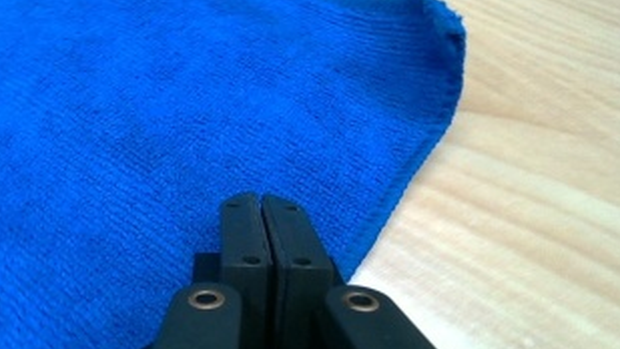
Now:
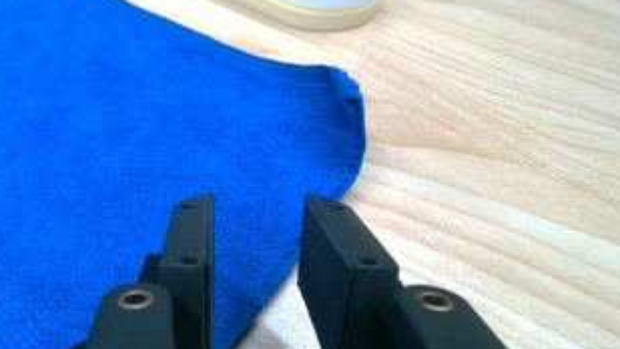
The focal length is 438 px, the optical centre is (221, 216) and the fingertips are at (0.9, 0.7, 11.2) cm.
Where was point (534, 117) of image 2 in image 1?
[593, 78]
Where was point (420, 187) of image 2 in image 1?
[463, 159]
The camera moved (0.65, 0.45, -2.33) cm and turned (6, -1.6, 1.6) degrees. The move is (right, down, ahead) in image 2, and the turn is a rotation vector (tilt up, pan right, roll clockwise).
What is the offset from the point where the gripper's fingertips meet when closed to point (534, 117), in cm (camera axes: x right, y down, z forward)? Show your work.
In image 1: (593, 78)
Lens distortion: small
With the camera's turn undone = (593, 78) rotated by (-6, 1.6, -1.6) degrees = (600, 114)
Disparity in x = 600 - 534 = 66 px
Pixels from centre = 600 - 221 = 379 px
Depth = (focal length · move right - pixels from centre · move ahead) / disparity = (438 · 0.65 - 379 · (-2.33)) / 66 = (284.7 - (-883.07)) / 66 = 1167.77 / 66 = 17.7 cm
Right of the camera ≈ 12.8 cm
Down from the camera ≈ -4.1 cm
From the fingertips = (right, down, depth) - fingertips = (12.8, -4.1, 17.7) - (0.9, 0.7, 11.2) = (11.9, -4.8, 6.5) cm
If I closed now, would that point be between the fingertips? no
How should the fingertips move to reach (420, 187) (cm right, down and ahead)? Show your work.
In image 1: (463, 159)
Lens distortion: small
With the camera's turn undone = (463, 159) rotated by (-6, 1.6, -1.6) degrees = (476, 198)
Disparity in x = 476 - 420 = 56 px
Pixels from centre = 476 - 221 = 255 px
Depth = (focal length · move right - pixels from centre · move ahead) / disparity = (438 · 0.65 - 255 · (-2.33)) / 56 = (284.7 - (-594.15)) / 56 = 878.85 / 56 = 15.7 cm
Right of the camera = (x - centre x) · depth / focal length = (420 - 221) · 15.7 / 438 = 7.1 cm
Down from the camera = (y - centre y) · depth / focal length = (187 - 216) · 15.7 / 438 = -1.0 cm
From the fingertips = (right, down, depth) - fingertips = (7.1, -1.0, 15.7) - (0.9, 0.7, 11.2) = (6.2, -1.7, 4.5) cm
If I closed now, would that point be between the fingertips? no
